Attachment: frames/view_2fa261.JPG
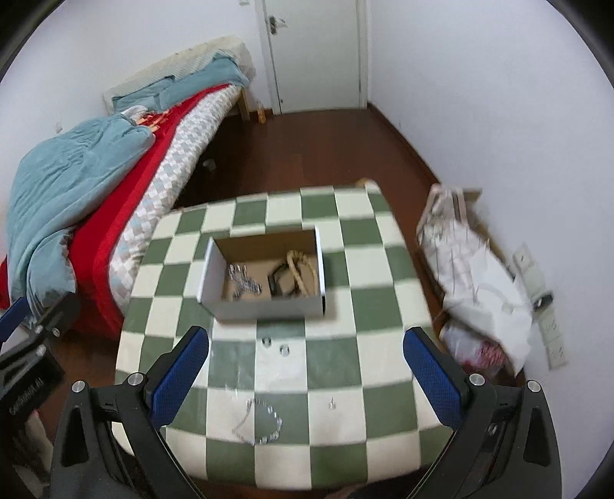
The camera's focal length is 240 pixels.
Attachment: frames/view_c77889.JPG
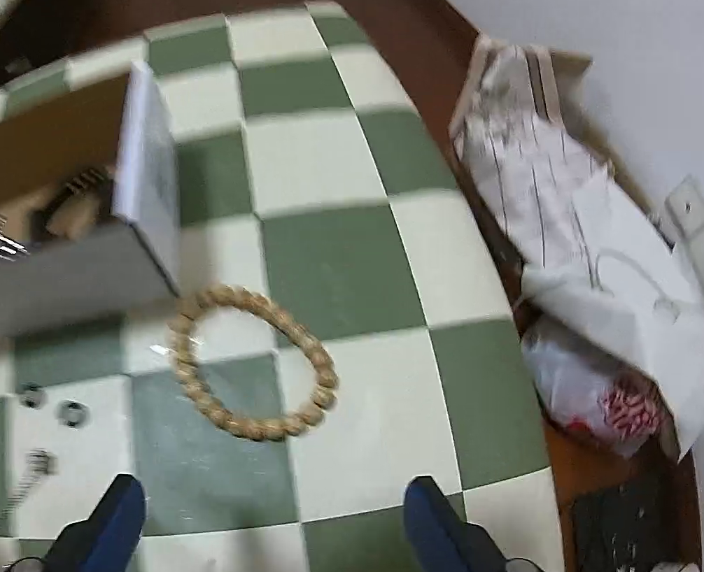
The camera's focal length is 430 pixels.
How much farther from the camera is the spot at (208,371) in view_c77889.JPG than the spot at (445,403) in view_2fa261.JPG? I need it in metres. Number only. 0.129
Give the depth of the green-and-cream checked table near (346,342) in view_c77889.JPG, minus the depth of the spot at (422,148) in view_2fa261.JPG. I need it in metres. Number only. -1.005
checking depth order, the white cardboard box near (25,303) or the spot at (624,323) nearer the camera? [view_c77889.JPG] white cardboard box near (25,303)
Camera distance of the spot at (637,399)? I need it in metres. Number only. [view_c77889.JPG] 0.470
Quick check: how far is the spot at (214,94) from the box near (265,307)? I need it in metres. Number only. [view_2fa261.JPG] 1.583
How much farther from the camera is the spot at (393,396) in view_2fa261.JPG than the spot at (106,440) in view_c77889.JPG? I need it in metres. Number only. 0.104
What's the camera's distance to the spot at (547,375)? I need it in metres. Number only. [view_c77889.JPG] 0.601
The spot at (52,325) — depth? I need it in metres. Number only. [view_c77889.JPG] 0.192
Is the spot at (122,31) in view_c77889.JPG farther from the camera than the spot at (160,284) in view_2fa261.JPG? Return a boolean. true
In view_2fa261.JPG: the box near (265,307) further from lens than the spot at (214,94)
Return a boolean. false
